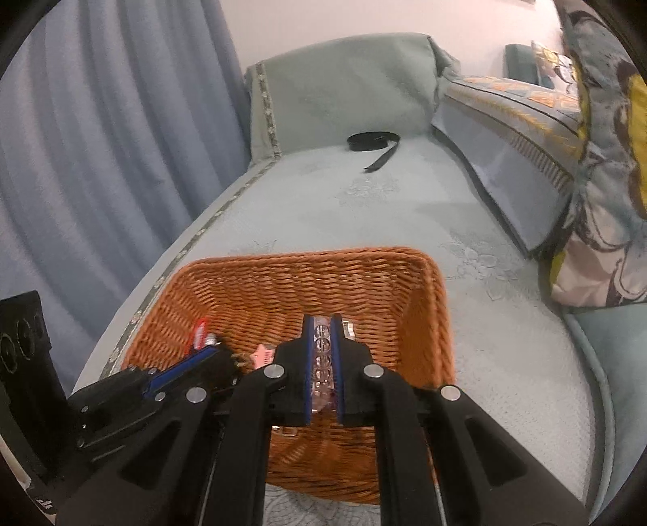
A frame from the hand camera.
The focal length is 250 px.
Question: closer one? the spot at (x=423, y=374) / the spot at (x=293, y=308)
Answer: spot at (x=423, y=374)

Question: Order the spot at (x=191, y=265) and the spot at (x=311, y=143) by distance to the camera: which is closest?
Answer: spot at (x=191, y=265)

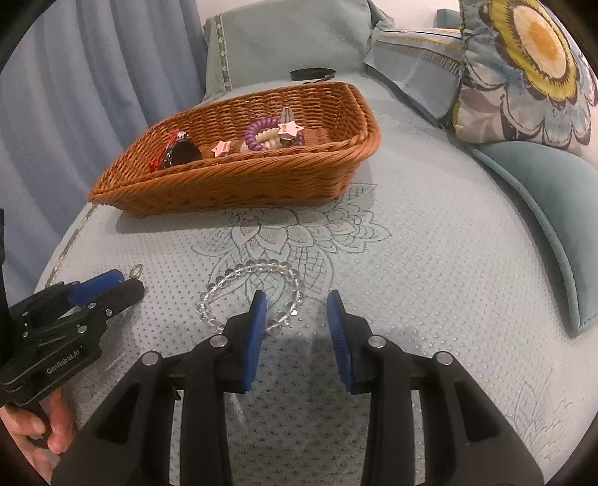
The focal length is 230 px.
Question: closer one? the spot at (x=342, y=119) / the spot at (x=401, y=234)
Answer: spot at (x=401, y=234)

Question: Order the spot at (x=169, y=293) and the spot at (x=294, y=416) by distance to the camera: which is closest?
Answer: spot at (x=294, y=416)

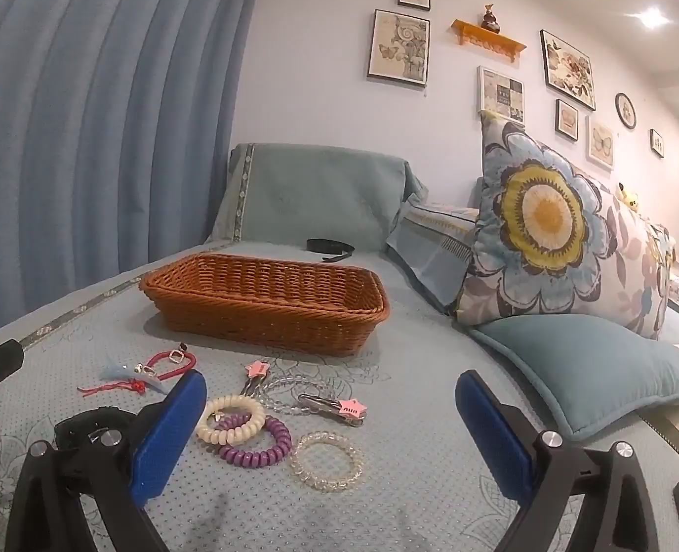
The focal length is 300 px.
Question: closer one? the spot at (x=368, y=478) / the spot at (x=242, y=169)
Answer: spot at (x=368, y=478)

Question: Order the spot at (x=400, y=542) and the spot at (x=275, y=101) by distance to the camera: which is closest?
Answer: spot at (x=400, y=542)

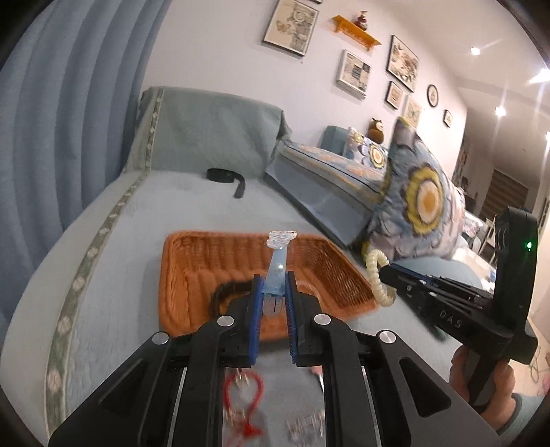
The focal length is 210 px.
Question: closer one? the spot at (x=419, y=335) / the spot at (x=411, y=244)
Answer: spot at (x=419, y=335)

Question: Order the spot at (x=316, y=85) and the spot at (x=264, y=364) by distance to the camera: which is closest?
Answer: spot at (x=264, y=364)

